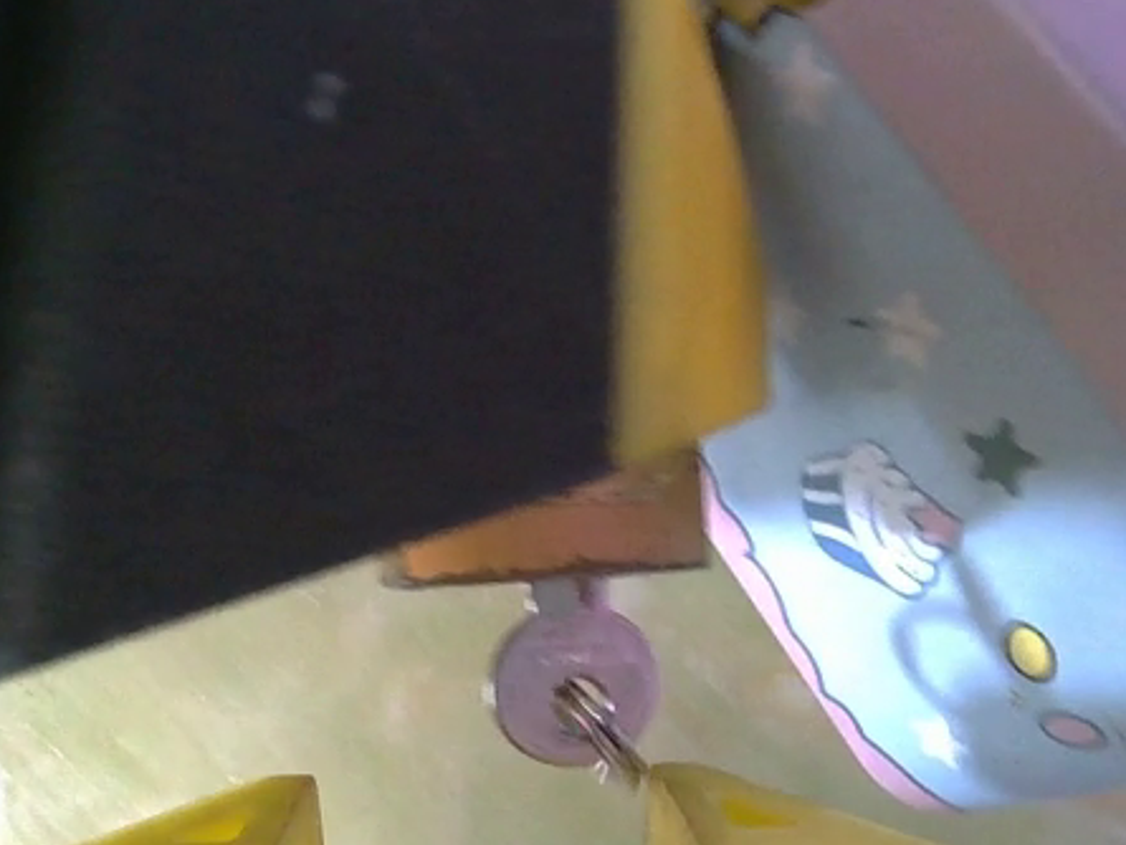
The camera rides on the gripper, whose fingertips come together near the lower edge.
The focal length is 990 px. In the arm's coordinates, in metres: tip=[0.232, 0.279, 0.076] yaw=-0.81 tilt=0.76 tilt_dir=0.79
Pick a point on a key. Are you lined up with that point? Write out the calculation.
Key: at (570, 681)
Where the gripper would land if lowered vertically: (497, 797)
Offset right in the picture ≈ 0.009 m
Offset up in the picture ≈ 0.012 m
Picture right, in the arm's axes = (cos(yaw), sin(yaw)) = (cos(-0.81), sin(-0.81)) = (0.689, -0.724)
Picture up, in the arm's axes = (-sin(yaw), cos(yaw)) = (0.724, 0.689)
Move = offset right × picture right + offset up × picture up = 0.009 × (0.689, -0.724) + 0.012 × (0.724, 0.689) = (0.015, 0.002) m
Goal = tip + move = (0.232, 0.279) + (0.015, 0.002) = (0.247, 0.281) m
Length of the move = √(0.015² + 0.002²) = 0.015 m
Lined up (within 0.02 m)? 0.015 < 0.02, so yes
